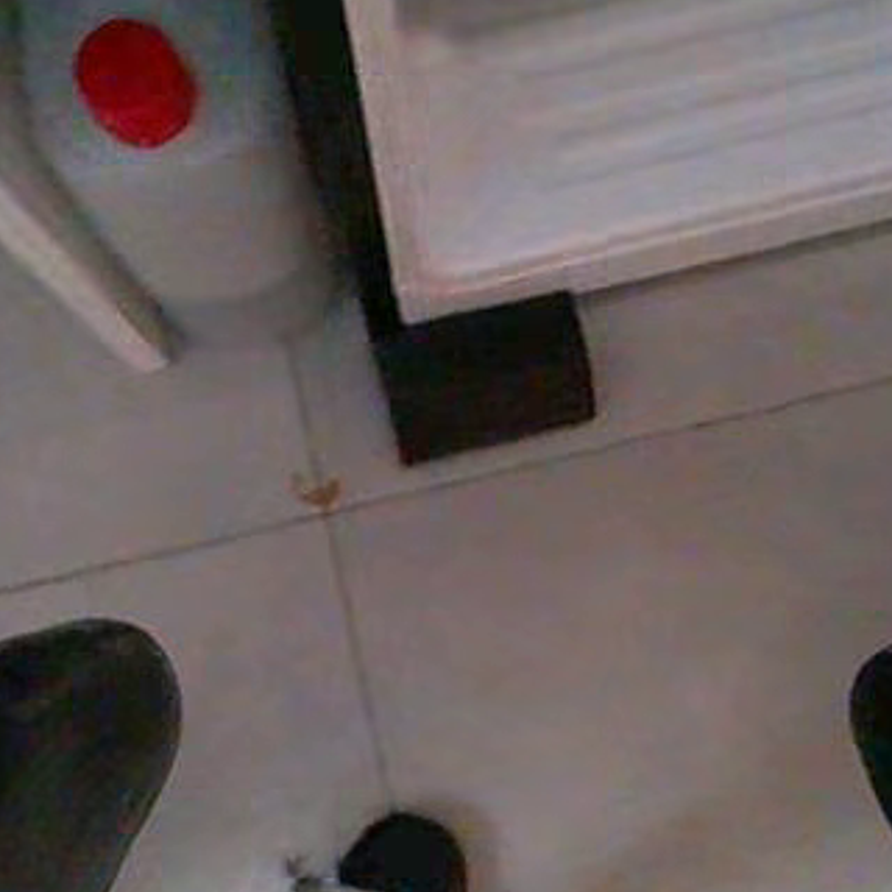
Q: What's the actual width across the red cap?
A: Probably around 34 mm.
